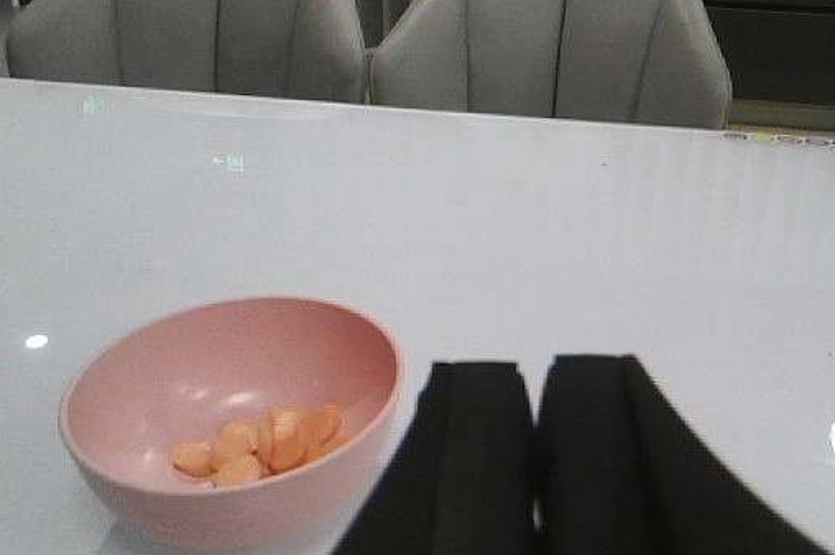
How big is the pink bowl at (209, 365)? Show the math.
Actual span ≈ 12.6 cm
Edge pixels: (59, 421), (388, 421)
Span in the image = 388 - 59 = 329 px
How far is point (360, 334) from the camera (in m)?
0.383
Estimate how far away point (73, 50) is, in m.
1.099
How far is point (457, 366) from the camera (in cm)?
10.9
